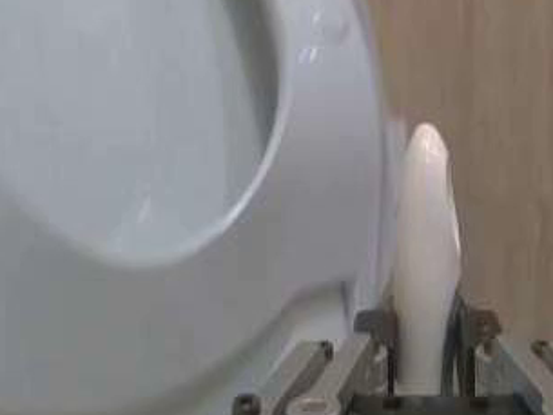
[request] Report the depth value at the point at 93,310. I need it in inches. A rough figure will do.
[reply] 13 in.
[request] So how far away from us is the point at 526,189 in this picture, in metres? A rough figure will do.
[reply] 0.65 m.
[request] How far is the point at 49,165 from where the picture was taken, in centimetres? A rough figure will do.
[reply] 38 cm.
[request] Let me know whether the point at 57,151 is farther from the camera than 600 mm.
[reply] Nope.
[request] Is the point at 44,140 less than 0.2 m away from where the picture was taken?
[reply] Nope.
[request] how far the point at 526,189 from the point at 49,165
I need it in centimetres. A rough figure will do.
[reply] 51 cm.
